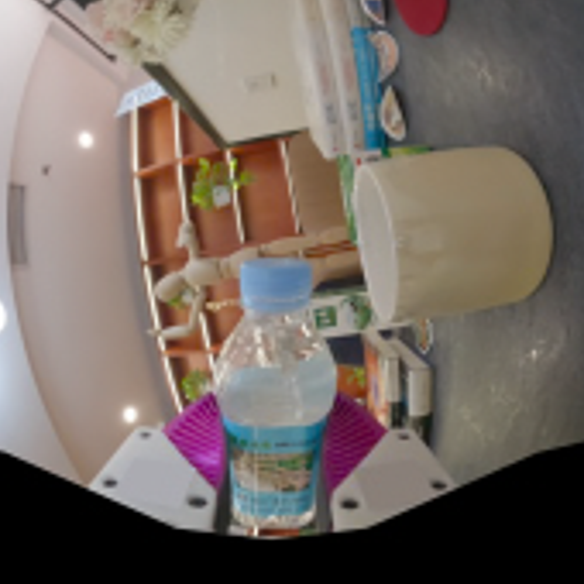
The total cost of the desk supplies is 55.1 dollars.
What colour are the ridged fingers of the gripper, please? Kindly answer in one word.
Purple
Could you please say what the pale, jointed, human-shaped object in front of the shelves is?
It is a jointed mannequin figure.
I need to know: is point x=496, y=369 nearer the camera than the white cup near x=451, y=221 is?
no
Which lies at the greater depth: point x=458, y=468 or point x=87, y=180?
point x=87, y=180
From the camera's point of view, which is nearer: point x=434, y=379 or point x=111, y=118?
point x=434, y=379
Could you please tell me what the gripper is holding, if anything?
The gripper is holding a clear plastic bottle with a blue cap.
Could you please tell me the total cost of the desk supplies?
55.1 dollars
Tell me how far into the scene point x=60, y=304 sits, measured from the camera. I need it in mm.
1475 millimeters
